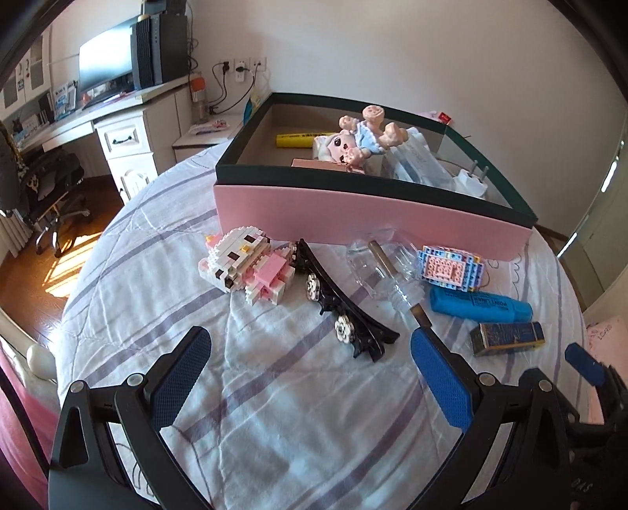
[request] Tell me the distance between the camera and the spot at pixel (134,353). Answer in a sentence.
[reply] Along the camera's viewing axis, the spot at pixel (134,353) is 10 centimeters out.
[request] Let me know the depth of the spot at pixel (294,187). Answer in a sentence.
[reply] The camera's distance to the spot at pixel (294,187) comes out to 14 centimeters.
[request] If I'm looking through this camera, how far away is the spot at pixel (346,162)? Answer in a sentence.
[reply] Relative to the camera, the spot at pixel (346,162) sits at a depth of 17 centimeters.
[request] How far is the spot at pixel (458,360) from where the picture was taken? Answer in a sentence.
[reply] The spot at pixel (458,360) sits 7 centimeters from the camera.
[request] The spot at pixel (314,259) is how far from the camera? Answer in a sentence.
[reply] The depth at the spot at pixel (314,259) is 15 centimeters.
